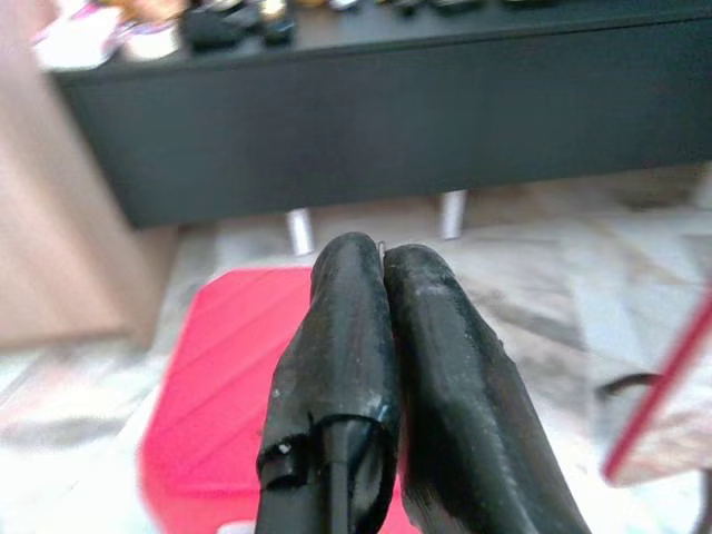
> What's the range from the camera to the spot at (559, 396)?
a: 336.7 centimeters
b: 216.2 centimeters
c: 89.1 centimeters
d: 138.8 centimeters
c
> I'm trying to tell which is farther from the camera, the spot at (590, 393) or the spot at (671, 438).
a: the spot at (590, 393)
b: the spot at (671, 438)
a
> what is distance of the spot at (272, 280) to the camera
a: 193.0 centimeters
b: 53.6 centimeters
c: 82.2 centimeters
d: 125.9 centimeters
b
> Need depth of the spot at (223, 161) from the camera.
a: 41.7 centimeters
b: 61.8 centimeters
c: 91.5 centimeters
c
